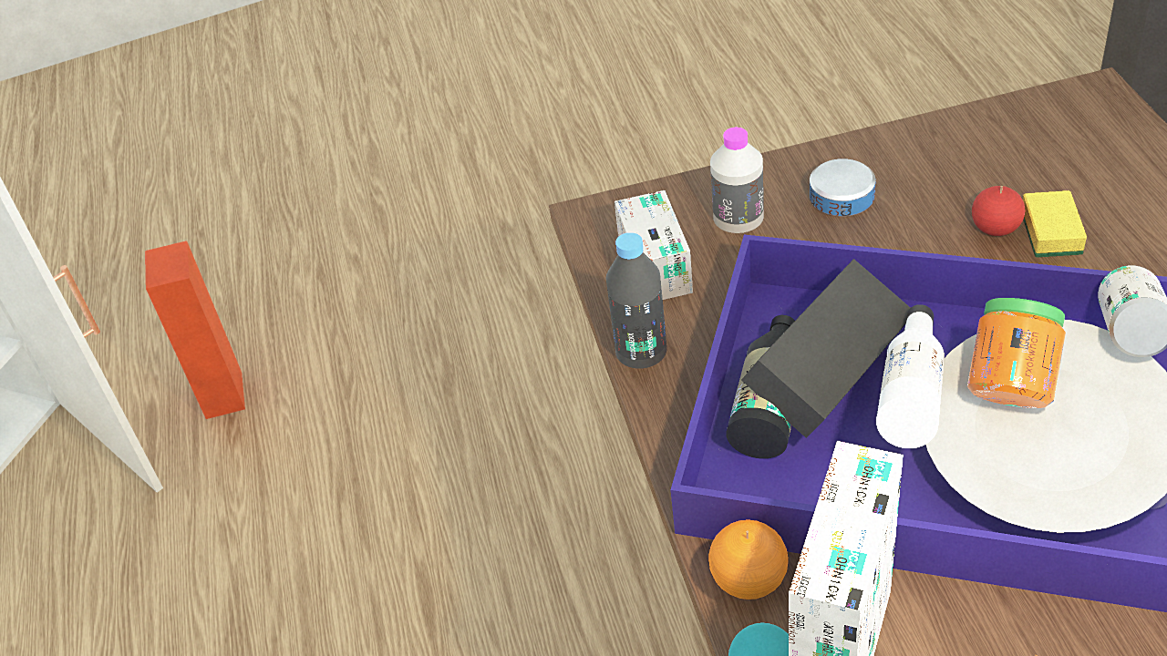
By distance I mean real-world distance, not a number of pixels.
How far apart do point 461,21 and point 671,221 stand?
83.08 inches

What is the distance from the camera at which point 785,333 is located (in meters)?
1.475

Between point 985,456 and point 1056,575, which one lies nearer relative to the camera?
point 1056,575

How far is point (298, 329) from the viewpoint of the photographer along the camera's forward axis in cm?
285.4

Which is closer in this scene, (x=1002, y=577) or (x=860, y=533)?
(x=860, y=533)

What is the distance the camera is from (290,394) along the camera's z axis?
2720mm

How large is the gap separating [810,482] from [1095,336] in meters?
0.348

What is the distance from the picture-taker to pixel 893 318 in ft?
5.058

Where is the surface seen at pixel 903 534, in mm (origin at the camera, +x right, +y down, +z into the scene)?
(317, 204, 1341)

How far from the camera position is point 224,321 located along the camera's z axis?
2.897 metres

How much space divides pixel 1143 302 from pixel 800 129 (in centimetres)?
180.9

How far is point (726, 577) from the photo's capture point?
1341mm

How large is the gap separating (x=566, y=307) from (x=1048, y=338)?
1513mm

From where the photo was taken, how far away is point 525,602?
231.2cm

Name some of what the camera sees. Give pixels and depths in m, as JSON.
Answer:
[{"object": "can", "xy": [1134, 311], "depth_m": 1.400}]

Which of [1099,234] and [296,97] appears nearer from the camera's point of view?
[1099,234]

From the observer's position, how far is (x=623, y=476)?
2483mm

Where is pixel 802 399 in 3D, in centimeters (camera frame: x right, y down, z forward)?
(23.2, 7.6, 143.6)
